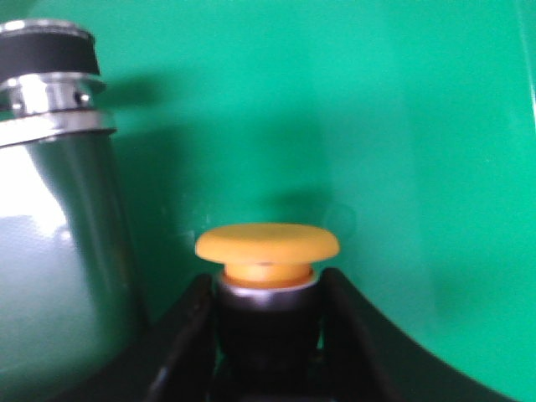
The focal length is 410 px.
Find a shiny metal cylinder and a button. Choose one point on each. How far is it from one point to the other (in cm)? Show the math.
Shiny metal cylinder: at (49, 209), depth ≈ 10.0 cm
Button: at (266, 243), depth ≈ 10.1 cm
Difference across the image ≈ 5.3 cm
Depth difference = 10.1 − 10.0 = 0.1 cm
Total distance = √(difference across the image² + depth difference²) = √(5.3² + 0.1²) = 5.3 cm
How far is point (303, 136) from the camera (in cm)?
16.4
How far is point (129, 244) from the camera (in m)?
0.111
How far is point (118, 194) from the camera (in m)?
0.111
